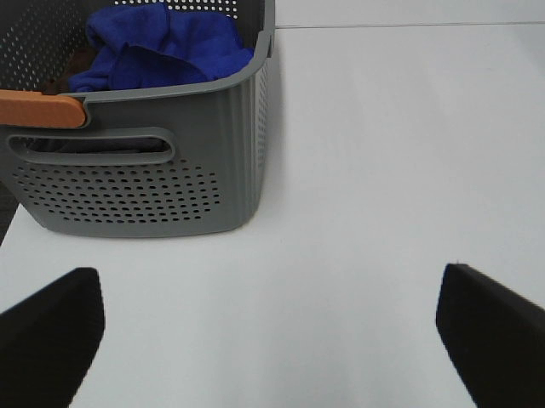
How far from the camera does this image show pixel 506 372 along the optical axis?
9.2 cm

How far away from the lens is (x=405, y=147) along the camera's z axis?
1.676 feet

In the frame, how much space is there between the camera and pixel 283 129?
0.53m

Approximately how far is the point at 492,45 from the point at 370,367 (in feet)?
1.79

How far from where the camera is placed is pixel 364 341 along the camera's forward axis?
359 millimetres

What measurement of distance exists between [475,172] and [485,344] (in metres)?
0.43

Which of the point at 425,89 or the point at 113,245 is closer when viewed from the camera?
the point at 113,245

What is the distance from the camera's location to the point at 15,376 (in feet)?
0.27

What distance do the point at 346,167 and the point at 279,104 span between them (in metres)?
0.14

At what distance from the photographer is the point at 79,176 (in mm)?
341

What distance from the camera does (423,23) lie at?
699 millimetres

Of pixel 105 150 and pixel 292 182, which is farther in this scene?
pixel 292 182

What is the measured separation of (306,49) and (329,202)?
0.30 meters

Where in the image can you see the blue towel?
[161,47]

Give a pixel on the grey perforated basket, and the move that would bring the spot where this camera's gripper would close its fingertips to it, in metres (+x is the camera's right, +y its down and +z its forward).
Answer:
[169,169], offset (-0.081, -0.045, 0.218)

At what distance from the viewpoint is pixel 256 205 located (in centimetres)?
44.3

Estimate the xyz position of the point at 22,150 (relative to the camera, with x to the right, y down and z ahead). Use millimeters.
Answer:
(-187, -26, 320)

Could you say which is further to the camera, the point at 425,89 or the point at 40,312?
the point at 425,89

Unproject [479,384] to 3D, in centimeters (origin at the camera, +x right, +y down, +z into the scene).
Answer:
(5.0, 4.8, 10.3)
